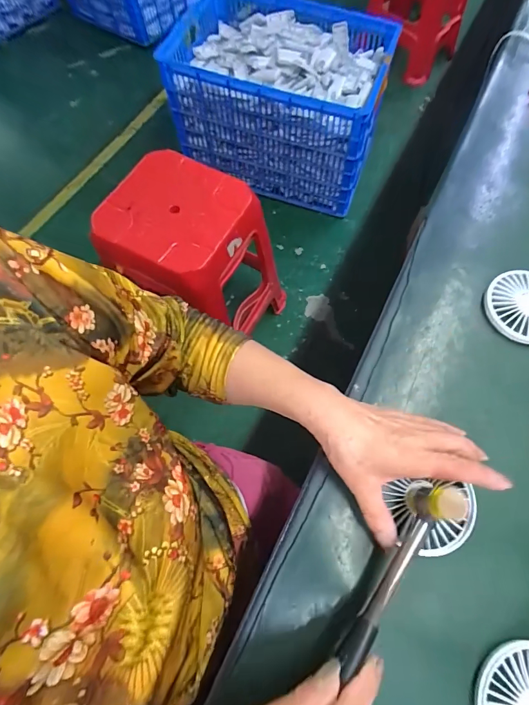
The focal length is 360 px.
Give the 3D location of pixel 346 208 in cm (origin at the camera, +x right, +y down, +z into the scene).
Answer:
(30.5, -51.9, 130.0)

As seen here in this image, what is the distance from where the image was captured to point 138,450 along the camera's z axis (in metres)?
0.251

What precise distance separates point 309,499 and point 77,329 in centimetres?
22.6

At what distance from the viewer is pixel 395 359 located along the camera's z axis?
366 millimetres

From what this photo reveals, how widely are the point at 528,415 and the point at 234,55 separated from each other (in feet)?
4.163

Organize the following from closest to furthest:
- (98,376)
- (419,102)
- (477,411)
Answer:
(98,376) → (477,411) → (419,102)

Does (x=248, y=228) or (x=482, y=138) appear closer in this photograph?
(x=482, y=138)

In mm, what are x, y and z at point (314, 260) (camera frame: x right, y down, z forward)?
(185, -326, 1280)

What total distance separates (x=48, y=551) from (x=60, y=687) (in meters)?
0.069

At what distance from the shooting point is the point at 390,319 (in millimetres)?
387

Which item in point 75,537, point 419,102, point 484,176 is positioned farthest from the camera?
point 419,102

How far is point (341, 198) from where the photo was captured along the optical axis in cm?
126.7

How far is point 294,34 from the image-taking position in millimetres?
1108

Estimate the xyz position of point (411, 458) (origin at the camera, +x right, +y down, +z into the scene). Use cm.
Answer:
(11.9, 8.5, 27.6)

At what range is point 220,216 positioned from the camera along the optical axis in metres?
0.760

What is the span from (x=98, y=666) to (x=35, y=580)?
7.1 cm

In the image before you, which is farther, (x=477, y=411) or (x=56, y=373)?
(x=477, y=411)

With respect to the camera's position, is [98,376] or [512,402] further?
[512,402]

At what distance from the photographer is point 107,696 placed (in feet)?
0.681

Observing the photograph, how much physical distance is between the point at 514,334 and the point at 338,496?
0.823 feet

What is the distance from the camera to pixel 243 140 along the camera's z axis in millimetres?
1180

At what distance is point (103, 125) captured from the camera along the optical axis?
158.5 centimetres

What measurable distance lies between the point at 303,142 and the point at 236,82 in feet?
0.787
